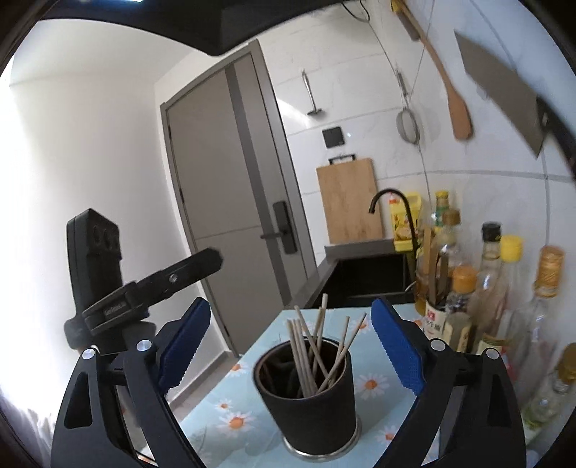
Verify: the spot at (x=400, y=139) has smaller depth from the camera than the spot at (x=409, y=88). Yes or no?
No
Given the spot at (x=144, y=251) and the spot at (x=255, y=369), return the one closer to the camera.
The spot at (x=255, y=369)
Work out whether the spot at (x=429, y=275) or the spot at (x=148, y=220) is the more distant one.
The spot at (x=148, y=220)
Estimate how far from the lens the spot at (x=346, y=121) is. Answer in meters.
0.861 m
